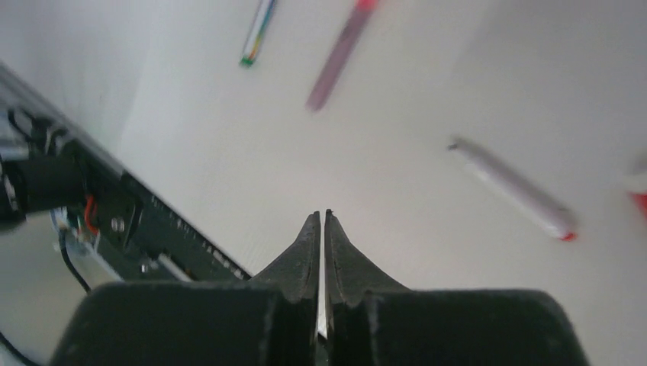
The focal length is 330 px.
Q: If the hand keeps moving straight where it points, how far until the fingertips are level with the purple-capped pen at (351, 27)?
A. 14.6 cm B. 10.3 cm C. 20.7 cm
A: A. 14.6 cm
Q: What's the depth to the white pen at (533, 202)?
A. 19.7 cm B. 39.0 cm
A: A. 19.7 cm
